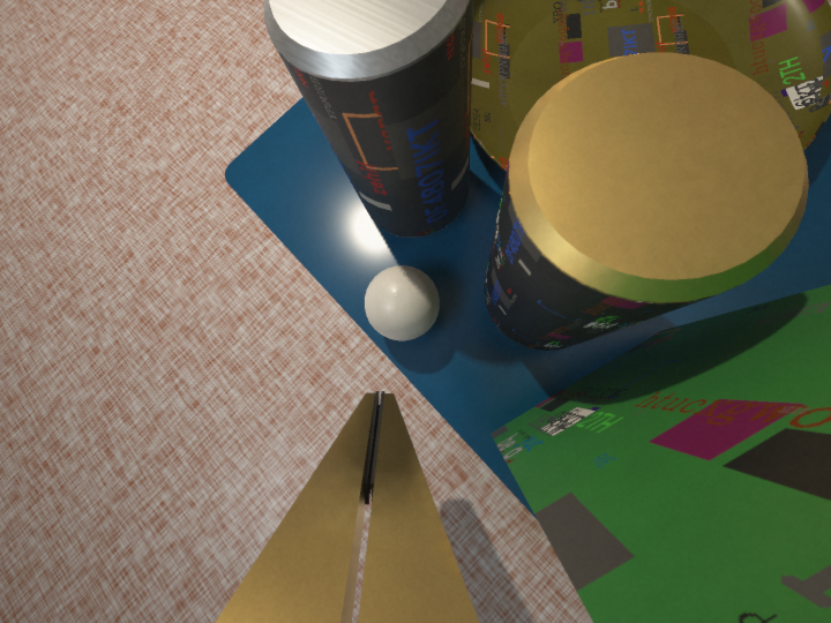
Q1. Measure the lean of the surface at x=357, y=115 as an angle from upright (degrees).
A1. 0

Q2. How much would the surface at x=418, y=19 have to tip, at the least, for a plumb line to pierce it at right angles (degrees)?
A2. 0

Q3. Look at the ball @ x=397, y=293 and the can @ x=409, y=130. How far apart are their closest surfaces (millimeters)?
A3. 24

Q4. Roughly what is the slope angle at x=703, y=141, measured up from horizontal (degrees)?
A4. 0

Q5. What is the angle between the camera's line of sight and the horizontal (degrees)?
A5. 76

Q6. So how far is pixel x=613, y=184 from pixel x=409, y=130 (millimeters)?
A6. 73

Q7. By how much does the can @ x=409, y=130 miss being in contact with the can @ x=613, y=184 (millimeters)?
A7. 33

